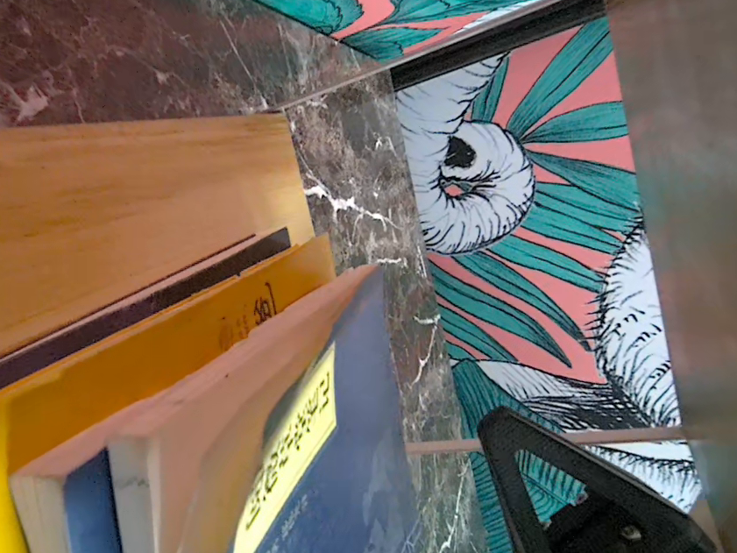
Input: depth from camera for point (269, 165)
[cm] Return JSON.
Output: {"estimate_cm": 31.5}
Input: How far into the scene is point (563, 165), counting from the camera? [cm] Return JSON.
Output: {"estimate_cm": 79.2}
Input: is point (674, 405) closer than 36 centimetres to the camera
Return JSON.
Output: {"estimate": false}
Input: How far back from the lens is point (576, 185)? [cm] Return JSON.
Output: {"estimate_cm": 79.2}
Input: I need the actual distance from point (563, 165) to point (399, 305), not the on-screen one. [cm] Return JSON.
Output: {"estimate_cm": 30.0}
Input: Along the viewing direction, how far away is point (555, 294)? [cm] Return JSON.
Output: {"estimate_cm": 81.4}
